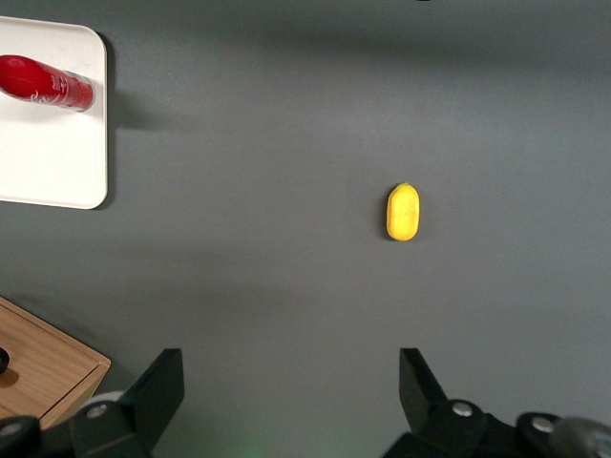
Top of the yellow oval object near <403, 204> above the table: 4.8 cm
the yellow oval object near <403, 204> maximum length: 8.6 cm
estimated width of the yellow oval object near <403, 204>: 4.6 cm
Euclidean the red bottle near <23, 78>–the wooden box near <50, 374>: 41.3 cm
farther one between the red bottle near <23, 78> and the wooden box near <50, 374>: The wooden box
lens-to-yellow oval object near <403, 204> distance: 54.1 cm
